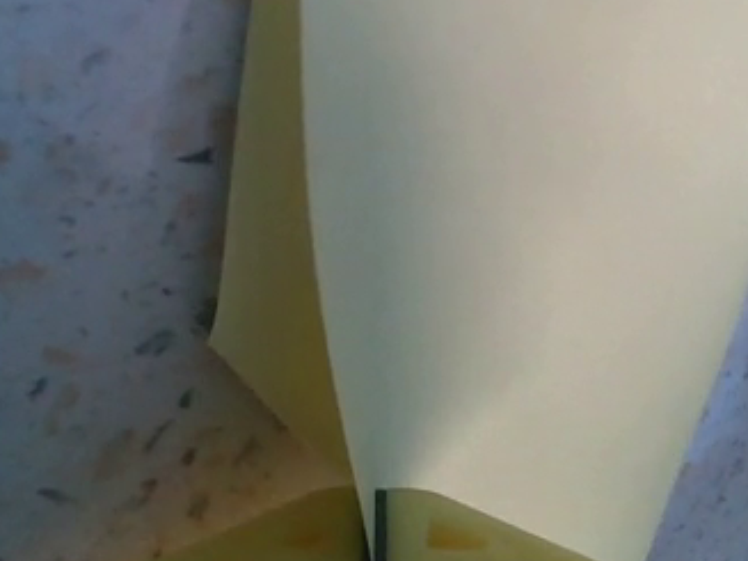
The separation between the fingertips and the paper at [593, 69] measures 56mm.
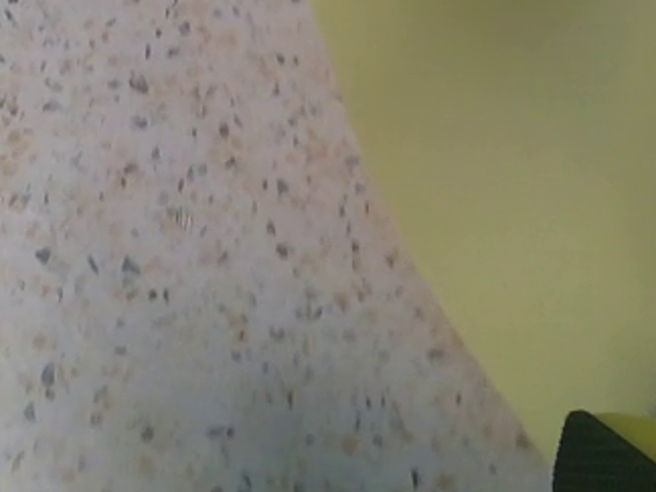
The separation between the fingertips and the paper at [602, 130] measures 101mm.
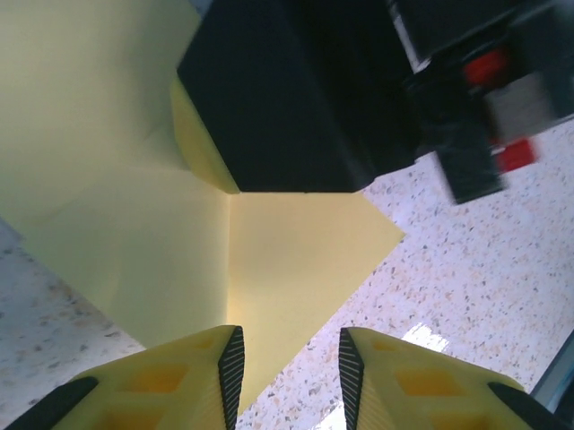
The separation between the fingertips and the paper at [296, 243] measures 63mm.
